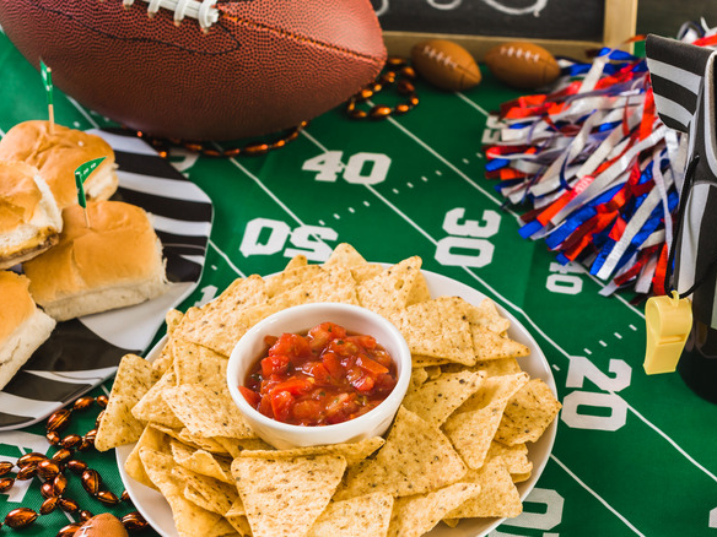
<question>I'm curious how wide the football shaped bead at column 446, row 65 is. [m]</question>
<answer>Roughly 0.033 m.</answer>
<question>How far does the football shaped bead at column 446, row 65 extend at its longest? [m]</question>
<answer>0.052 m.</answer>
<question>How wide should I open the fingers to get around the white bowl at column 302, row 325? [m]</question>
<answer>roughly 0.090 m</answer>
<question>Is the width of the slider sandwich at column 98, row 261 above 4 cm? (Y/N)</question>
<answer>Y.</answer>
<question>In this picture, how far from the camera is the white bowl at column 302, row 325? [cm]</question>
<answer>Its depth is about 74.5 cm.</answer>
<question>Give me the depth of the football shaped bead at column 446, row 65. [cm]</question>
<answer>Estimated at 102.6 cm.</answer>
